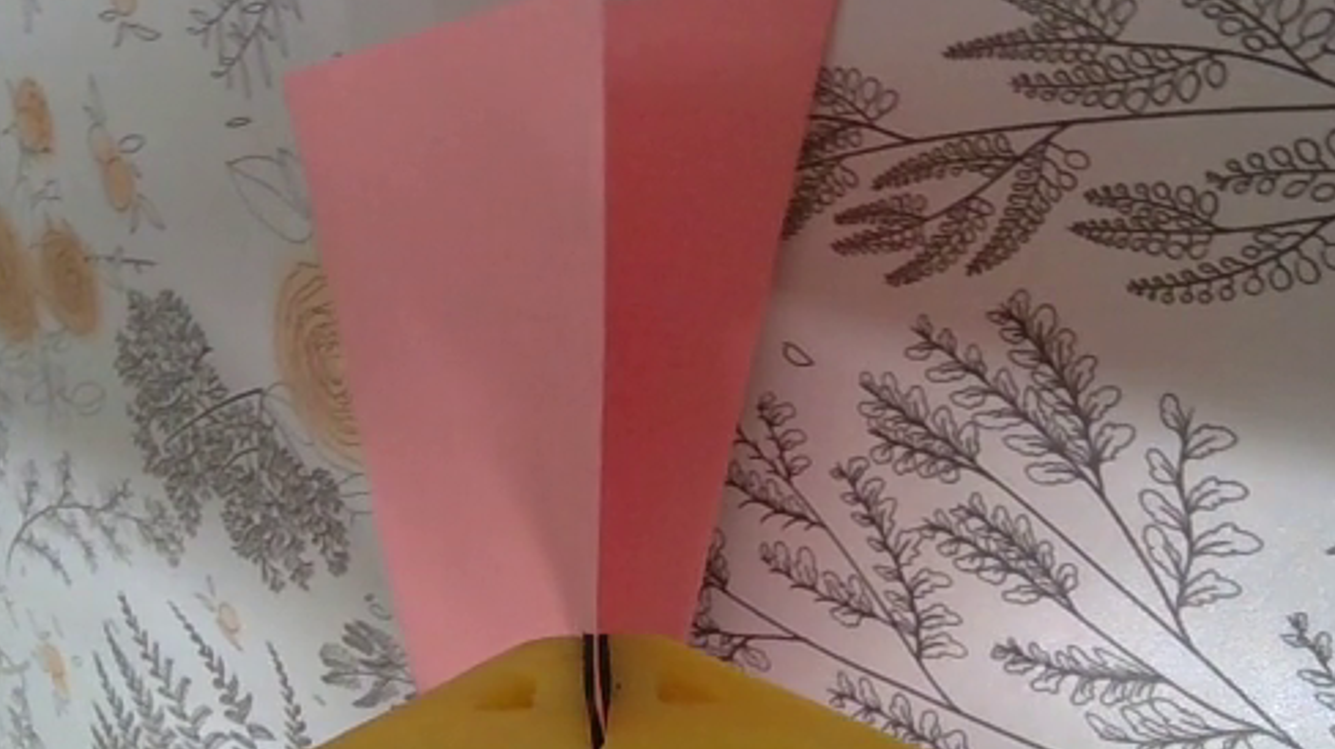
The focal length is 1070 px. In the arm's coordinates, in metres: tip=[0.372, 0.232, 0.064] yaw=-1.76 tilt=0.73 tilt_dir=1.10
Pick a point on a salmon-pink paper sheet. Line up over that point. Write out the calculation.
Salmon-pink paper sheet: pixel (553, 176)
Where the gripper would land: (864, 490)
Gap right in the picture ≈ -0.037 m
Gap up in the picture ≈ 0.038 m
Picture right, in the arm's axes = (cos(yaw), sin(yaw)) = (cos(-1.76), sin(-1.76)) = (-0.188, -0.982)
Picture up, in the arm's axes = (-sin(yaw), cos(yaw)) = (0.982, -0.188)
Move = gap right × picture right + gap up × picture up = -0.037 × (-0.188, -0.982) + 0.038 × (0.982, -0.188) = (0.044, 0.029) m
New position = tip + move = (0.372, 0.232) + (0.044, 0.029) = (0.416, 0.261) m
Distance to move = √(0.044² + 0.029²) = 0.053 m
Lined up already (within 0.02 m)? 0.053 ≥ 0.02, so no
